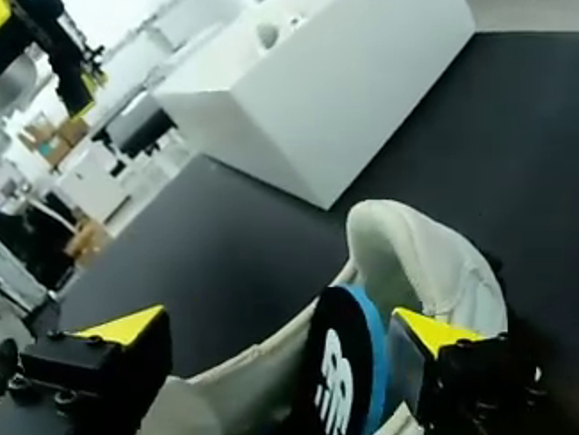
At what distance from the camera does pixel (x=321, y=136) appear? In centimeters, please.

31.0

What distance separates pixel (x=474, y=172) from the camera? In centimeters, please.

26.2

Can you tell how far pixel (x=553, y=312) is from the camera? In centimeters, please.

16.3

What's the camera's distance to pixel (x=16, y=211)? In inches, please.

134.6

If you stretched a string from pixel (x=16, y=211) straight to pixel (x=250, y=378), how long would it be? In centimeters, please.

444.6

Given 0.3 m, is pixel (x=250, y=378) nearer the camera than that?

yes

